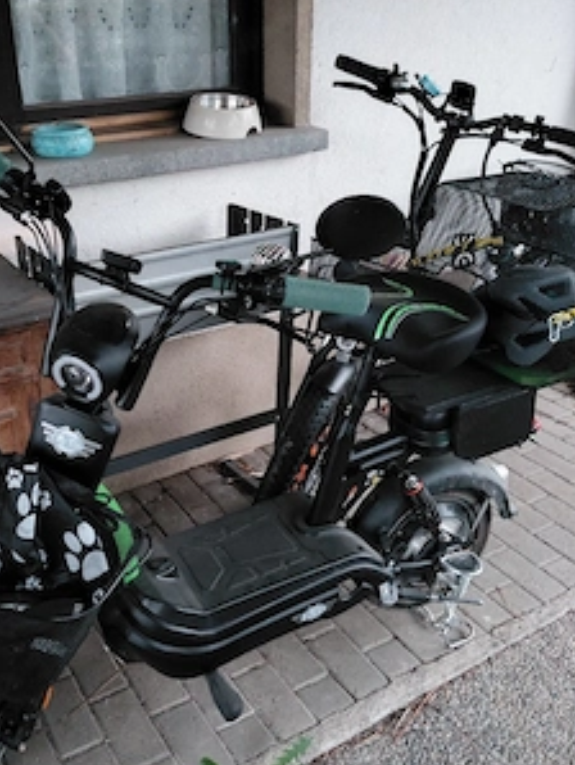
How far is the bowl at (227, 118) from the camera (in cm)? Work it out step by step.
Edges: (182, 120), (262, 120)
Physical size ≈ 21.8 cm
Size in pixels = 262 - 182 = 80 px
Focal length ≈ 740 px
Distance = focal length · physical size / size in pixels = 740 · 21.8 / 80 = 201.7 cm
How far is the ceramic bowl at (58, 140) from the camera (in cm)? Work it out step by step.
Edges: (29, 141), (94, 138)
Physical size ≈ 15.9 cm
Size in pixels = √((94 - 29)² + (141 - 138)²) = 65 px
Distance = focal length · physical size / size in pixels = 740 · 15.9 / 65 = 181.0 cm
